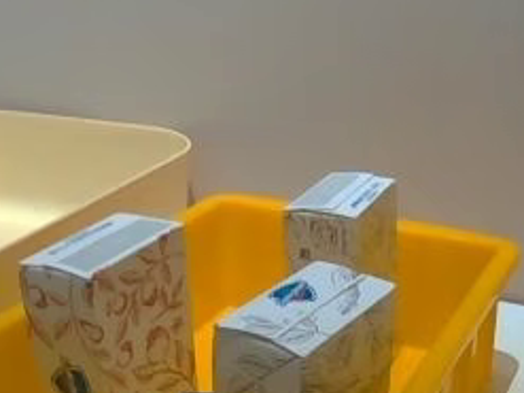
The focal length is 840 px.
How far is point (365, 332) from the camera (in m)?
0.28
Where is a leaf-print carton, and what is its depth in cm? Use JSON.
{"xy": [107, 292], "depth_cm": 30.7}
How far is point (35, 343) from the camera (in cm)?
32.0
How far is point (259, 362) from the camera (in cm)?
25.9
